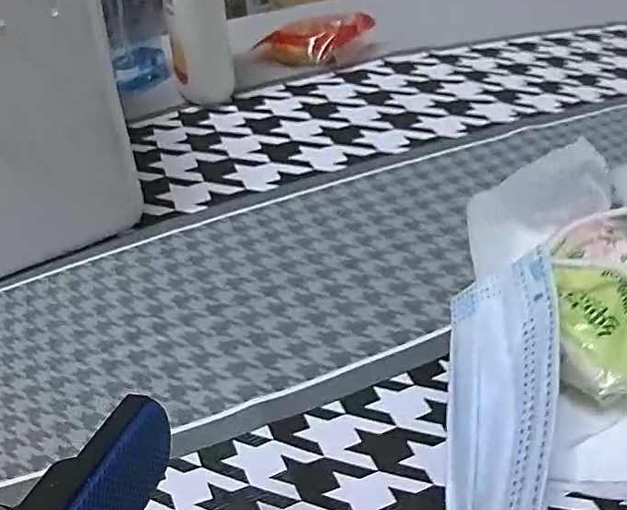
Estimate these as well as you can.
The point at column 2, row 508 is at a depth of 3 inches.
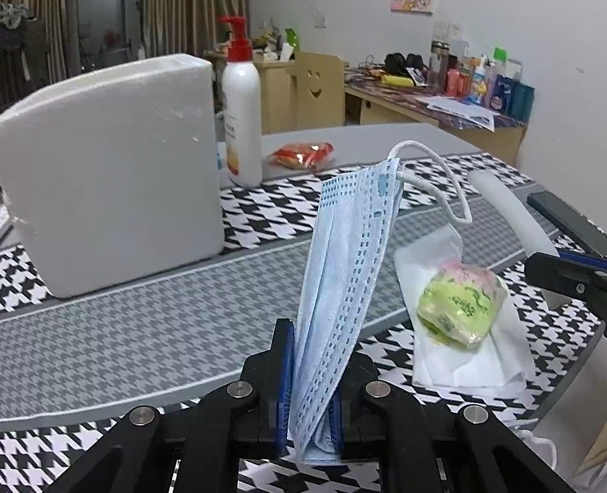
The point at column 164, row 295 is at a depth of 9 inches.
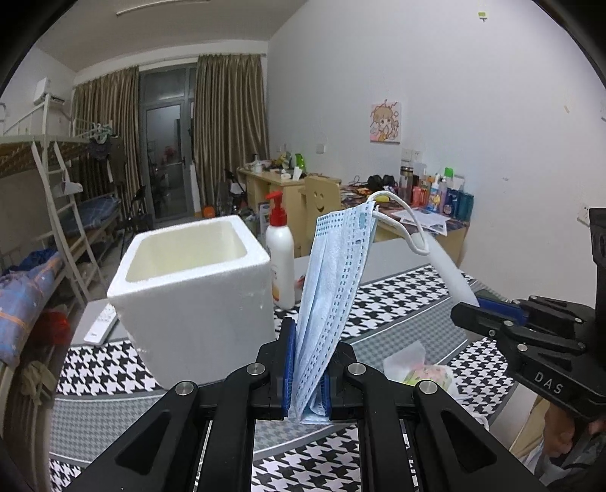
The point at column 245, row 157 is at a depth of 133 inches.
